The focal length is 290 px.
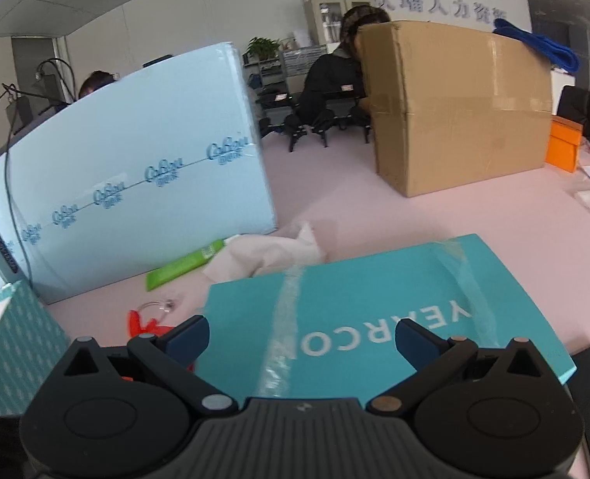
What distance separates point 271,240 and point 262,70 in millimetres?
3485

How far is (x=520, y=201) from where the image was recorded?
0.376 m

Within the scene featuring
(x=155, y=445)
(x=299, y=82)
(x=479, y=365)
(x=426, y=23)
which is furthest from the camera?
(x=299, y=82)

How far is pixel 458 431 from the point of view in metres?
0.040

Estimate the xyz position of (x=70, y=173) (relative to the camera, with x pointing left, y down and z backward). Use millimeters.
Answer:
(300, -91, -292)

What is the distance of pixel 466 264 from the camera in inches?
9.85

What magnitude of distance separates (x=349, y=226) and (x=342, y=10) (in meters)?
3.593

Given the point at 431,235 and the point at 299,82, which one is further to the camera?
the point at 299,82

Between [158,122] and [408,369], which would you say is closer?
[408,369]

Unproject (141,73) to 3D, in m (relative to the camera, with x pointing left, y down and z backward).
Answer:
(0.180, -0.194, -0.261)

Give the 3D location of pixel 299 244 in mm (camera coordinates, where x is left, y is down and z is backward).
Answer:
(-6, 6, -349)

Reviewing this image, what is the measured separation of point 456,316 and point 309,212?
29.2cm

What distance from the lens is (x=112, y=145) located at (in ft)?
0.966

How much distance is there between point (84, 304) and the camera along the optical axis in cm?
36.5

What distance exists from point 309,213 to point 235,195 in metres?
0.130

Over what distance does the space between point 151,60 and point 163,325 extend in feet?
12.819

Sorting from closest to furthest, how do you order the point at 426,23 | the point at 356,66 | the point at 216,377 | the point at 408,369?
the point at 408,369
the point at 216,377
the point at 426,23
the point at 356,66

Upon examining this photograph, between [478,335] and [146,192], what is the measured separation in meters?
0.395

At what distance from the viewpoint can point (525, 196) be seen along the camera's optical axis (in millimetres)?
384

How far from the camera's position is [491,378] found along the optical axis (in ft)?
0.178

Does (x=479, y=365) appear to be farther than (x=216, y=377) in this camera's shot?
No

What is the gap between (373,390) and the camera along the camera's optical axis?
0.175 metres

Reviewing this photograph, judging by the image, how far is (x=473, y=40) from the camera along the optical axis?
0.301 meters
